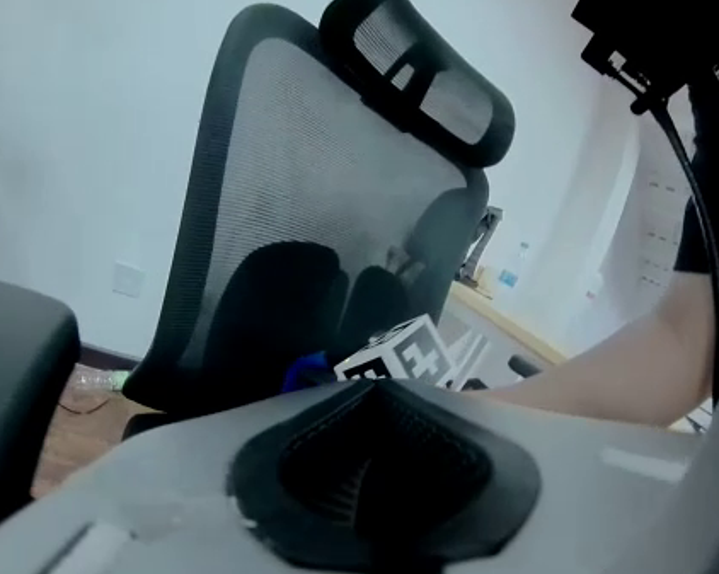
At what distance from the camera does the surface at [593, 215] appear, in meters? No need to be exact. 1.45 m.
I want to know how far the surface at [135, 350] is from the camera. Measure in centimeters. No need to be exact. 64 cm.
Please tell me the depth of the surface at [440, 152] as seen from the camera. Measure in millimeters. 374 mm.
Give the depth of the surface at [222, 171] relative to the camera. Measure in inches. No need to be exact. 9 in.
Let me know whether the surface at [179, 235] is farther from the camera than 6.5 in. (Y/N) Y.
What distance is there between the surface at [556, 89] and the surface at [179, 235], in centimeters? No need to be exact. 179 cm.
